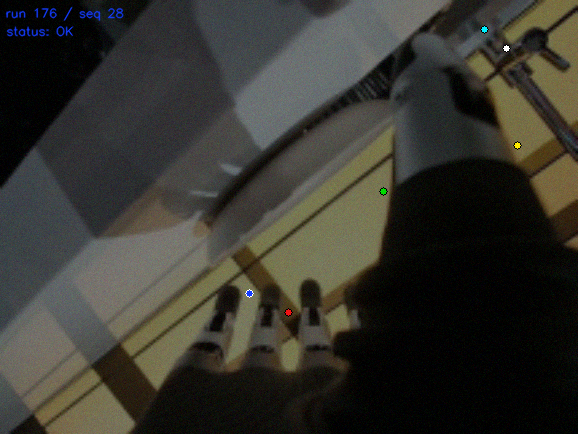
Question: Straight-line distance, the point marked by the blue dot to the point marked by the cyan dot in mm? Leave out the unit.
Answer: 774

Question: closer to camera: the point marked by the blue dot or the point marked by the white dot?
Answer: point marked by the white dot

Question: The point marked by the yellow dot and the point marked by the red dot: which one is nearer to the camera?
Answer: point marked by the yellow dot

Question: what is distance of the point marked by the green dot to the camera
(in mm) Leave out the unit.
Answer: 671

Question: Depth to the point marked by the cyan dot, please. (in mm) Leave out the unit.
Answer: 526

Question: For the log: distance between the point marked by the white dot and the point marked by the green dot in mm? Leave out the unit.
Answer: 363

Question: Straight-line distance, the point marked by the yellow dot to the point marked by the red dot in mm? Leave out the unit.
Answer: 667

